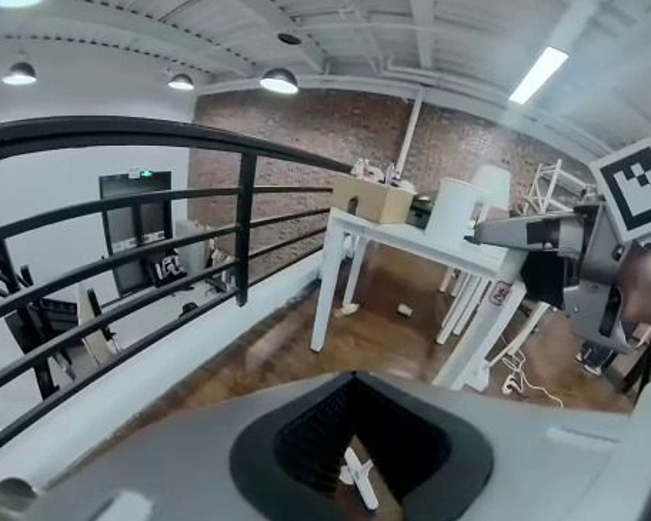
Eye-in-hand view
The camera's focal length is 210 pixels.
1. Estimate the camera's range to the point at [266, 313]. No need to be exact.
Roughly 133cm from the viewpoint.
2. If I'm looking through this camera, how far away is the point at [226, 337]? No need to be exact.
105cm from the camera.
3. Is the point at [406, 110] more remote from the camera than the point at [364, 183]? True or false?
true
